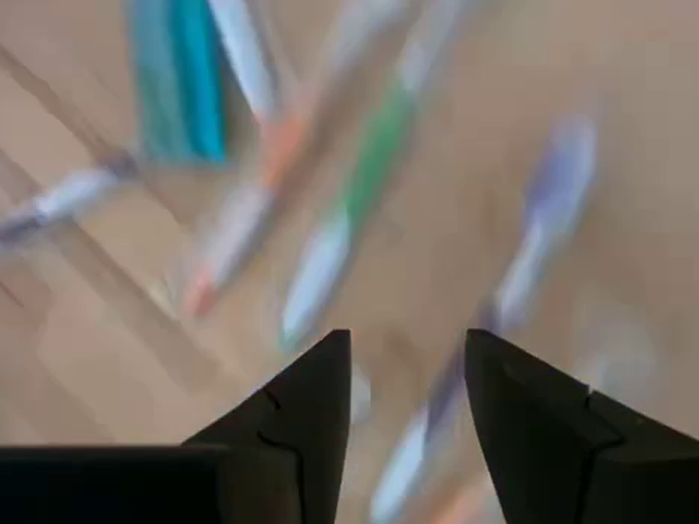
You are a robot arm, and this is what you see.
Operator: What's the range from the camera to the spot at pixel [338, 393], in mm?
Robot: 81 millimeters
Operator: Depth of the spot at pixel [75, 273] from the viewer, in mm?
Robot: 268 millimeters
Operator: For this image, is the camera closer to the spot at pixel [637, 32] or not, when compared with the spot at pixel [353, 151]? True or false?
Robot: true
